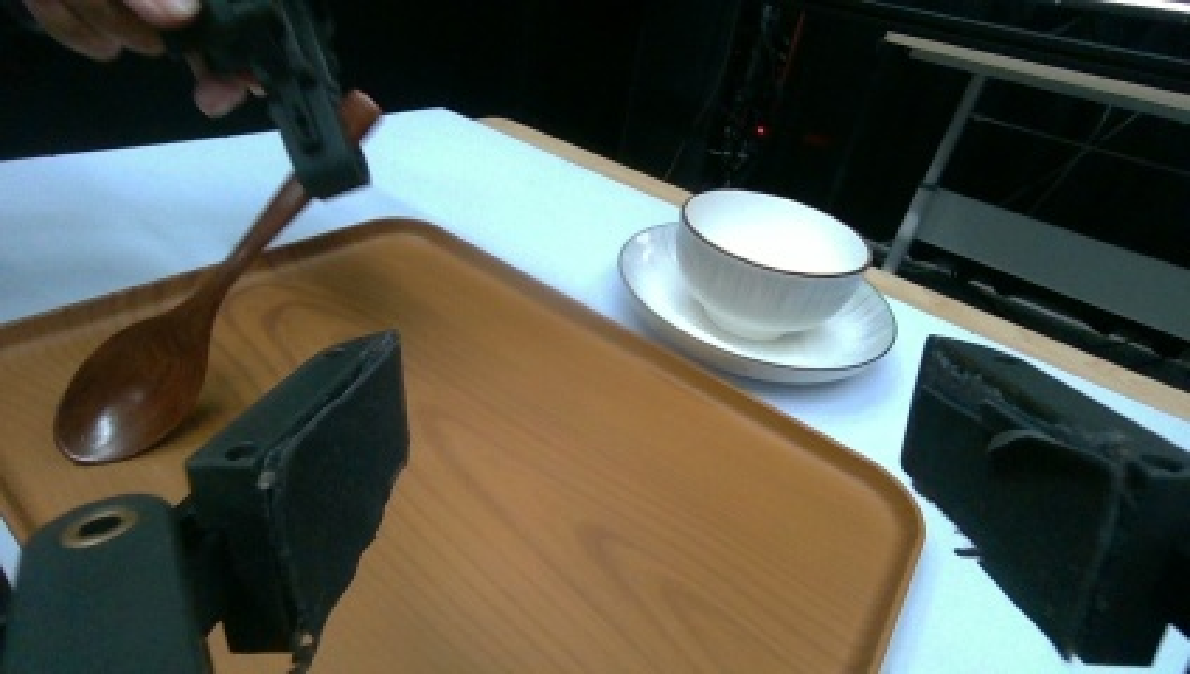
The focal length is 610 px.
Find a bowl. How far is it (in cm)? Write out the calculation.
Pixel: (742, 265)
Endpoints: (677, 248), (857, 288)
Size in pixels = sqrt((857 - 677)**2 + (288 - 248)**2) = 184 px
Physical size ~ 10.3 cm
Depth = focal length * physical size / size in pixels = 610 * 10.3 / 184 = 34.1 cm
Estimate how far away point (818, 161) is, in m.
1.84
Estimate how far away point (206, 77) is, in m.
0.25
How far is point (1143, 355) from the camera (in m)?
1.74
